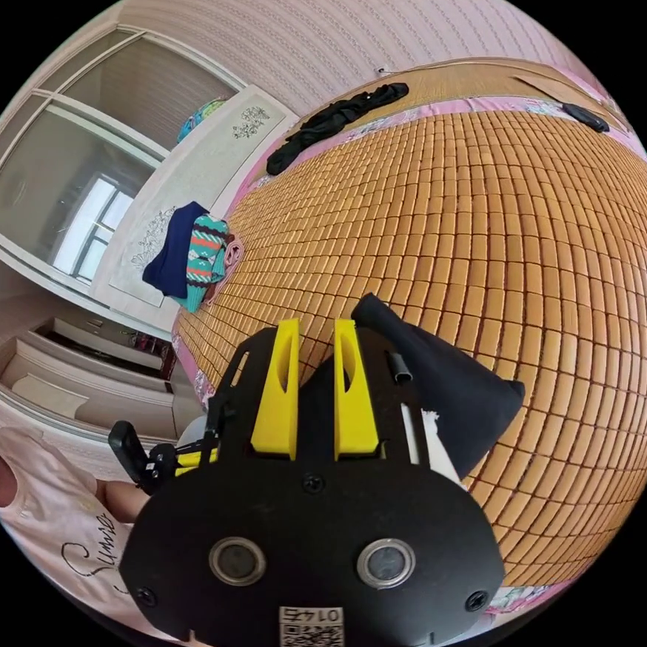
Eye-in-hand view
(1) Depth estimate for the spot at x=306, y=483, please.
Solution: 1.8 inches.
(2) Does the camera see the spot at x=383, y=426 at a greater distance than the spot at x=330, y=240? Reply YES or NO.
Solution: NO.
(3) Estimate the distance between the camera and the spot at x=243, y=316.
Solution: 20.7 inches.
